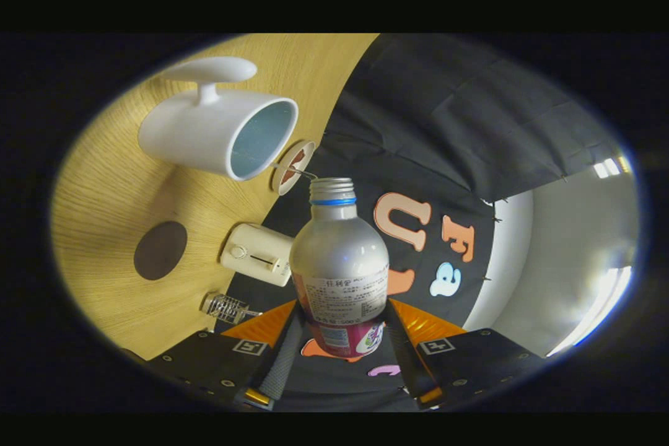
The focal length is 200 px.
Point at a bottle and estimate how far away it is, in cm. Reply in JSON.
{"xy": [340, 253], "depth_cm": 10.4}
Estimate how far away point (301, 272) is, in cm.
11.1
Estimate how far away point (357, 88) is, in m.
0.539
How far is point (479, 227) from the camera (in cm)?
102.2
